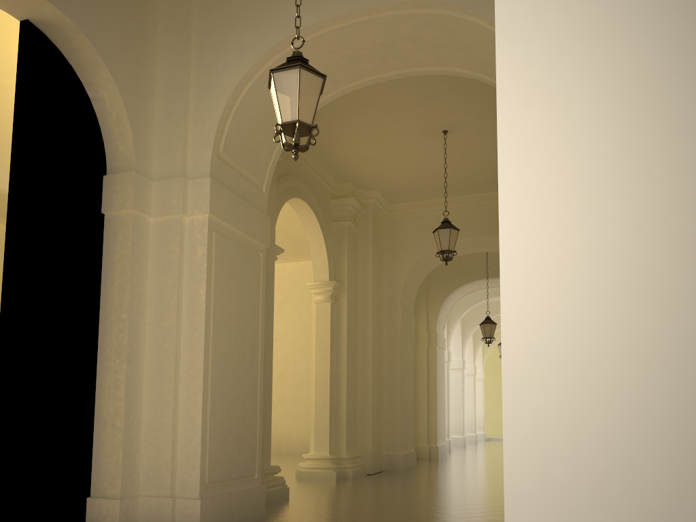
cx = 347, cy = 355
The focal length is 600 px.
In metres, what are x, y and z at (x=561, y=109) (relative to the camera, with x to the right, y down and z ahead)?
(0.39, -0.45, 1.09)

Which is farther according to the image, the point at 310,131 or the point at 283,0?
the point at 283,0

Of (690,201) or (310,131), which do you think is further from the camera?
(310,131)

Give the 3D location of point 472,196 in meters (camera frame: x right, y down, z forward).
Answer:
(2.97, -3.81, 14.18)

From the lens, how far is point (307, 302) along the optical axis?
20.6 metres

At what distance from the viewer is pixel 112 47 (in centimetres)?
634

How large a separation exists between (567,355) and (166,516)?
6.05m

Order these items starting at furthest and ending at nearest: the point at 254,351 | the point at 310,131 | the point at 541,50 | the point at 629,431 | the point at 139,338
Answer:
the point at 254,351
the point at 139,338
the point at 310,131
the point at 541,50
the point at 629,431

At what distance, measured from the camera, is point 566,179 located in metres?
1.07

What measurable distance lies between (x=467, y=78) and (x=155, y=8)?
4738mm

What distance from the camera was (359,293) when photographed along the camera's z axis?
46.0 ft

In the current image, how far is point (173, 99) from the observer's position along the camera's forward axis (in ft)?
22.7

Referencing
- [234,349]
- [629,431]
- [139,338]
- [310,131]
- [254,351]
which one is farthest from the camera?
[254,351]

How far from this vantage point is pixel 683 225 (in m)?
1.00

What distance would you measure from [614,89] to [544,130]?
0.13 metres

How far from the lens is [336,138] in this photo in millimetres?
11357

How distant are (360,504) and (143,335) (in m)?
4.16

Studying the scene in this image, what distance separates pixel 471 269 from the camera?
18753 millimetres

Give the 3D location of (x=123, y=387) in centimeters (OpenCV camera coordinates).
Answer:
(-241, 33, 639)

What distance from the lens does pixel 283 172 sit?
36.6 ft

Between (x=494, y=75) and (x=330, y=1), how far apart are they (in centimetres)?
203

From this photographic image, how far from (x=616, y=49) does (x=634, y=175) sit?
0.78 feet

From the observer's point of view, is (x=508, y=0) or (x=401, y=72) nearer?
(x=508, y=0)
